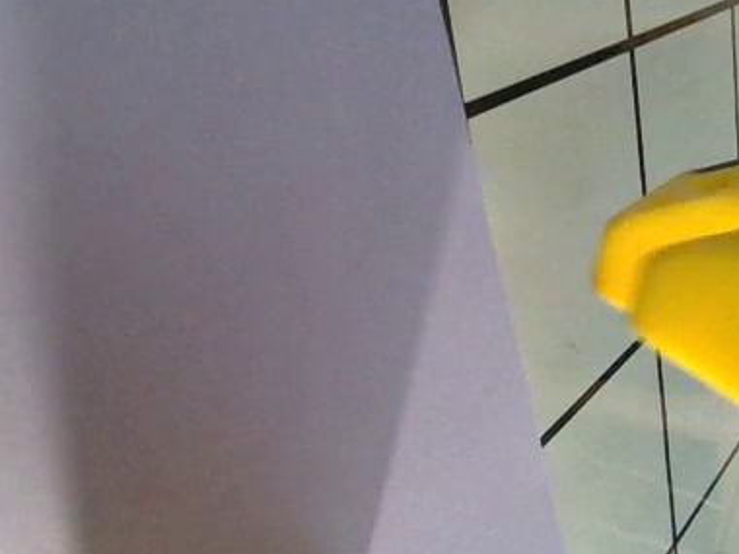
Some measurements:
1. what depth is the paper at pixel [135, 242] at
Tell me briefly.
Close to 12.2 centimetres.
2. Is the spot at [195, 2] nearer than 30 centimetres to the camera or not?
Yep
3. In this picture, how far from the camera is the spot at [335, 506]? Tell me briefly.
16.0 centimetres or so.
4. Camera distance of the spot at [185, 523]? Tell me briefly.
13.1 centimetres from the camera.
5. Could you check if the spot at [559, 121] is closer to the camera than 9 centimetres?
Nope
